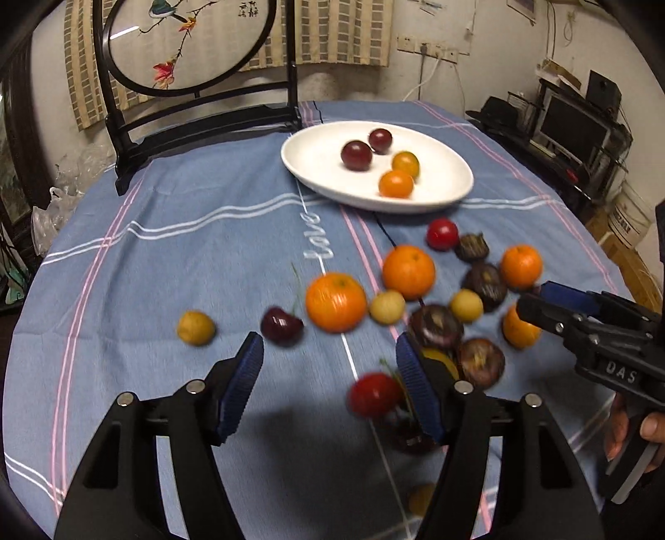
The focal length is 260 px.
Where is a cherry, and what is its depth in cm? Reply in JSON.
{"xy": [283, 326], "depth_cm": 16.0}
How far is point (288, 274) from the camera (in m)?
0.21
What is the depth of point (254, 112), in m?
0.38
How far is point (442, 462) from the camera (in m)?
0.12
